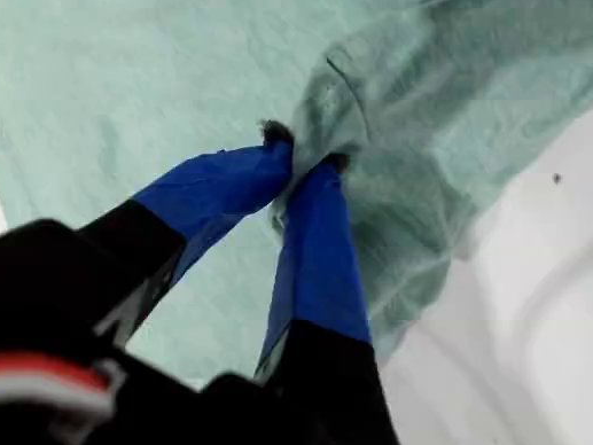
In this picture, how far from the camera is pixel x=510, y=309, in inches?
Approximately 10.0 in.
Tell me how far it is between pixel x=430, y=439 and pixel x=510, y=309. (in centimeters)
It comes to 8.1 cm.
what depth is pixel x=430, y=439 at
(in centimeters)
About 28.4 cm.
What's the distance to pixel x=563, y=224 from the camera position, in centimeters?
I'd say 23.6 cm.
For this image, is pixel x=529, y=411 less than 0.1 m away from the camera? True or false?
False.
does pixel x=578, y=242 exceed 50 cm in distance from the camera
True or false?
False.
